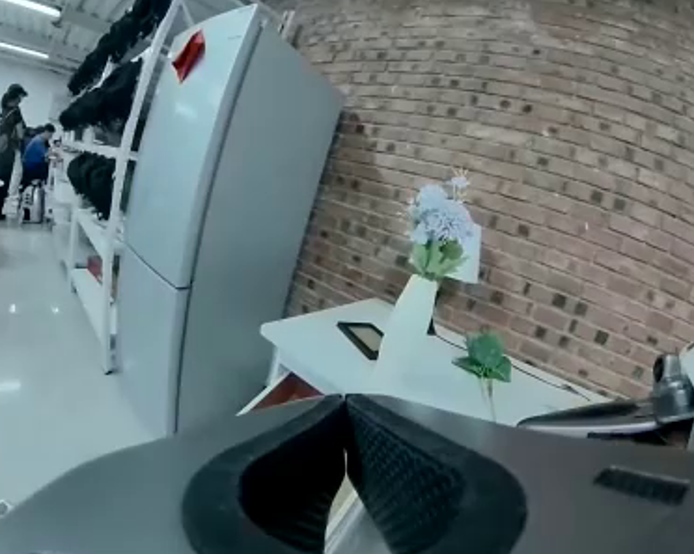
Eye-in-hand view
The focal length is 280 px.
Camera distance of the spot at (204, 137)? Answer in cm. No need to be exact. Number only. 66
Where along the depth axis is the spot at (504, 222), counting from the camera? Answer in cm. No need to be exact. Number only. 86
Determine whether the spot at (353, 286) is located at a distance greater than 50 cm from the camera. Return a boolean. true
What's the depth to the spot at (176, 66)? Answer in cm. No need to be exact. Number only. 69
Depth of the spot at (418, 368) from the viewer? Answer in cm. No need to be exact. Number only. 62
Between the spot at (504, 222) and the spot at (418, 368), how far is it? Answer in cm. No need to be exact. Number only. 58
